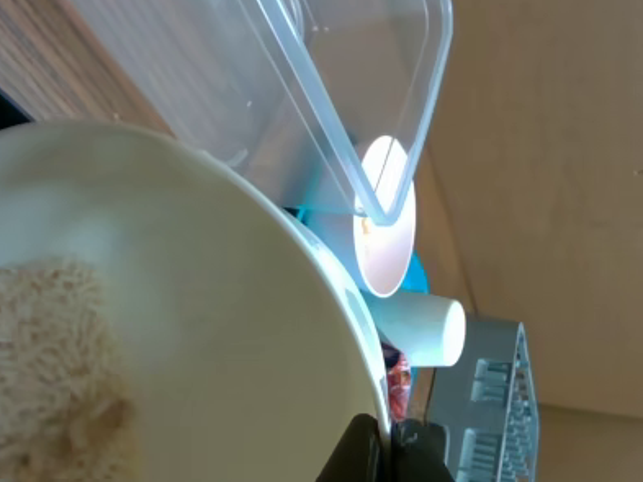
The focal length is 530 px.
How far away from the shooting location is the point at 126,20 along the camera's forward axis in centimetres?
24.5

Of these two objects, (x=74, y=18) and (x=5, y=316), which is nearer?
(x=5, y=316)

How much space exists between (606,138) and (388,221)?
1.236 ft

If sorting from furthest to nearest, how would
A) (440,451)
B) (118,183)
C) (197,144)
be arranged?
(440,451)
(197,144)
(118,183)

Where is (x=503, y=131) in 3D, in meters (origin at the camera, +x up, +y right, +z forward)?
(0.120, 0.198, 0.561)

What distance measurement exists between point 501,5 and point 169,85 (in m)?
0.32

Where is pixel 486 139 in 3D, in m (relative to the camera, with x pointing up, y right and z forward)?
(0.114, 0.186, 0.580)

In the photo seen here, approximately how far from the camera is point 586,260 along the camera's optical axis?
2.272 ft

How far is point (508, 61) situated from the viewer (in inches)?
19.22

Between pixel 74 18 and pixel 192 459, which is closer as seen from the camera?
pixel 192 459

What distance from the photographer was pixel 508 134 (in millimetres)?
563

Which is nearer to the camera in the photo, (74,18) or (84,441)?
(84,441)

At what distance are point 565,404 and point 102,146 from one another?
1.25m

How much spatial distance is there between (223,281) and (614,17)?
42.9cm

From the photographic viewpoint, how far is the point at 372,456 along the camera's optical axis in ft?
0.24

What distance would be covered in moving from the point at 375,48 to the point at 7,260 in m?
0.28

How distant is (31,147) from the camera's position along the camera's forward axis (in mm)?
113

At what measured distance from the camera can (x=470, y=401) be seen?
66.9cm

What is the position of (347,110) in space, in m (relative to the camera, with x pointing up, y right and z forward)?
(0.079, 0.017, 0.324)

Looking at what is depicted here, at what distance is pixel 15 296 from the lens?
0.445 ft

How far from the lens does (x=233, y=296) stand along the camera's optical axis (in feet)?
0.45

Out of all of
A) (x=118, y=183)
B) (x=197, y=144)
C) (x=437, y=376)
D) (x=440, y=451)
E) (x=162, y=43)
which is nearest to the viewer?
(x=118, y=183)

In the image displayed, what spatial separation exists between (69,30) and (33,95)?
32mm
